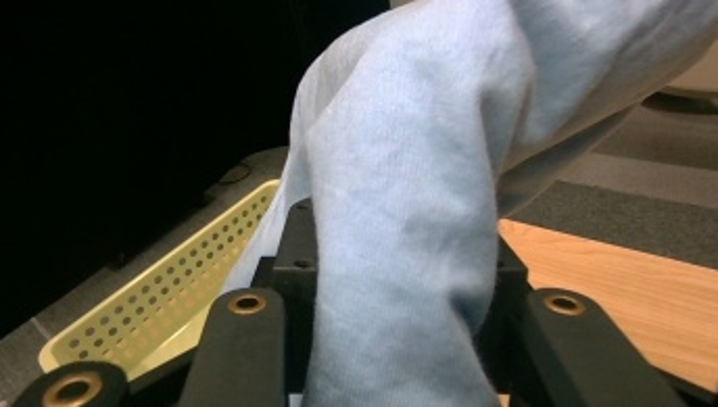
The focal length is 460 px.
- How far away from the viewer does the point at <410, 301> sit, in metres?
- About 0.069 m.
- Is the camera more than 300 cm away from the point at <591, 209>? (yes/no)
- No.
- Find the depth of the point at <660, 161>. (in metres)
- About 1.571 m.
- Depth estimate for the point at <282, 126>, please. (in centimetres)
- About 203.8 cm.
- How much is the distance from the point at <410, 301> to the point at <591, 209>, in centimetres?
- About 154.8 cm.
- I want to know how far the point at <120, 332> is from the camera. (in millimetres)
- About 427 mm.
